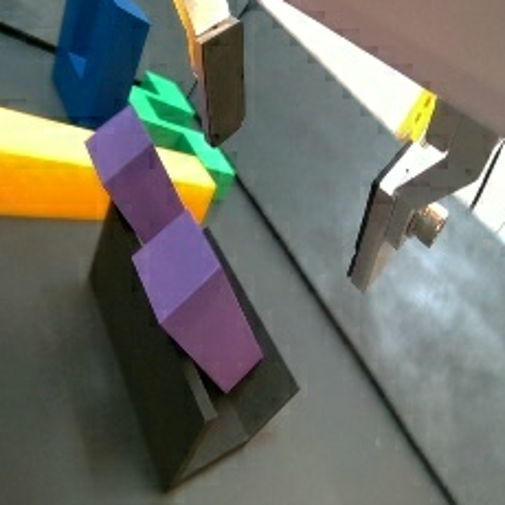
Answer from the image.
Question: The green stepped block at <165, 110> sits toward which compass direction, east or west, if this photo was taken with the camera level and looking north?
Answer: west

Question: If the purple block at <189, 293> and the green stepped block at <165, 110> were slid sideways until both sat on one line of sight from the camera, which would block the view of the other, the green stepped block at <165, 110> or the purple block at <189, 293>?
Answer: the purple block

